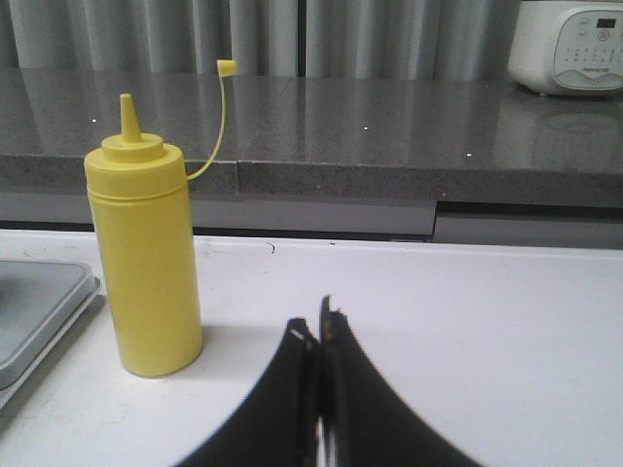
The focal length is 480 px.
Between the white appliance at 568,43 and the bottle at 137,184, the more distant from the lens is the white appliance.
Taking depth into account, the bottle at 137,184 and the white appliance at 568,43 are 751 millimetres apart.
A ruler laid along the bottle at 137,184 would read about 200 millimetres.
